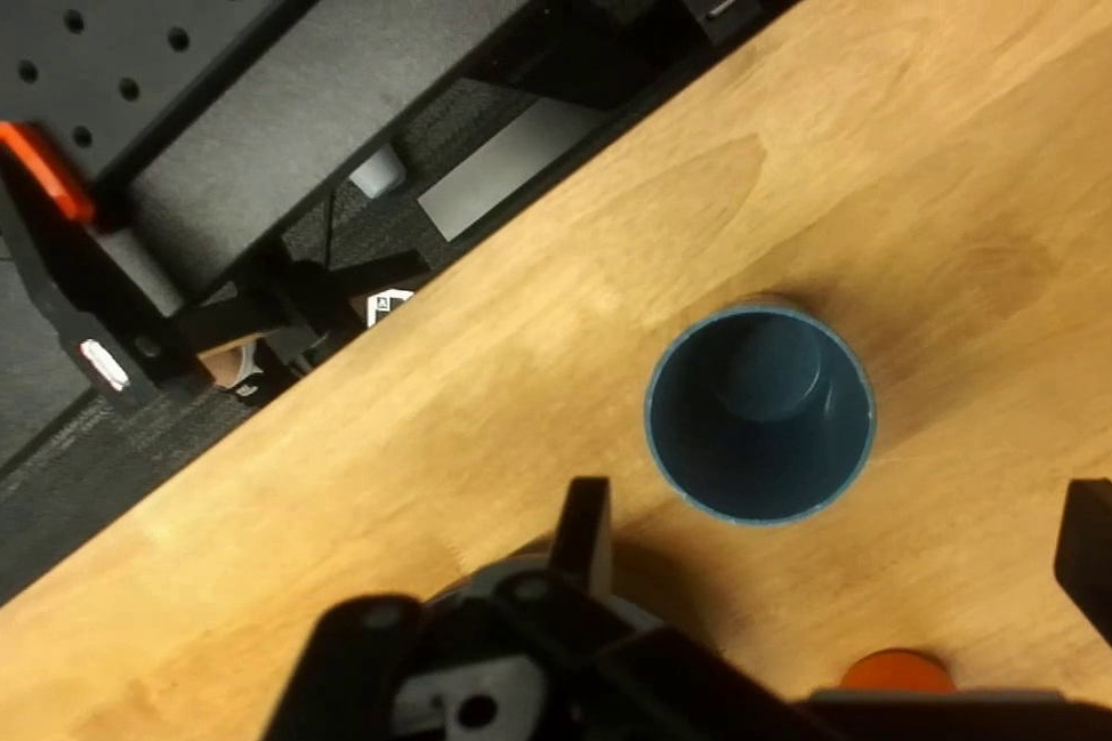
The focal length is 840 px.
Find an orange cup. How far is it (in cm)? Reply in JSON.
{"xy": [897, 671], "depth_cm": 37.8}
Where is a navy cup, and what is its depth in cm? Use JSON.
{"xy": [759, 415], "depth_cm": 36.7}
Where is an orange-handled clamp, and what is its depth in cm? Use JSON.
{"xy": [27, 172], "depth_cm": 28.1}
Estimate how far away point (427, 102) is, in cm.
28.4
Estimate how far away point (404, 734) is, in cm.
9.3
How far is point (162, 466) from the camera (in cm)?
128.4
